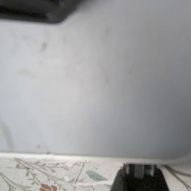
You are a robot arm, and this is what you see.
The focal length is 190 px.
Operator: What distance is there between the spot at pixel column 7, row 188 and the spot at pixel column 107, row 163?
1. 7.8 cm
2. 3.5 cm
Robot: 1
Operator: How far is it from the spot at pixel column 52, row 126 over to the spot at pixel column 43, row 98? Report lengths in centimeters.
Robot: 1.0 cm.
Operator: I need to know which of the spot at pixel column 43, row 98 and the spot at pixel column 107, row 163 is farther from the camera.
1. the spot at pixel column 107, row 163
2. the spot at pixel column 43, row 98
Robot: 1
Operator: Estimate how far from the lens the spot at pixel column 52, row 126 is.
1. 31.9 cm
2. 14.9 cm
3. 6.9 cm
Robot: 3
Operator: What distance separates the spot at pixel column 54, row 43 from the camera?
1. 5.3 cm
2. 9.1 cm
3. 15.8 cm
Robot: 1
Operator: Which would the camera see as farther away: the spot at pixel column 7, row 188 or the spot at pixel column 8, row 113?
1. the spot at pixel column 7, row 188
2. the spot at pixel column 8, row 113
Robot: 1
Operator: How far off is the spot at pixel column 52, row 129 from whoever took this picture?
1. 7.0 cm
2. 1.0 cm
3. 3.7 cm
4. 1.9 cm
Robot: 1
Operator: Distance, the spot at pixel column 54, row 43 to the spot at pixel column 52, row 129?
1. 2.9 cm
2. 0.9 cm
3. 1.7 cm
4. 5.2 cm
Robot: 1
